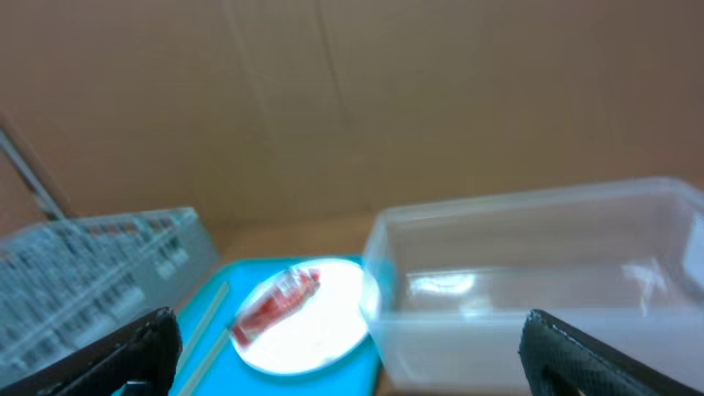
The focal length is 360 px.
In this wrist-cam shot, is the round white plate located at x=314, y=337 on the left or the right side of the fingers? left
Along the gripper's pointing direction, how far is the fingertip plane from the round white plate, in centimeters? 24.2
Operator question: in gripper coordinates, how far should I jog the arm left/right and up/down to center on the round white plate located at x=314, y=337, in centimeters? 4.3 to the left, then 25.4 down
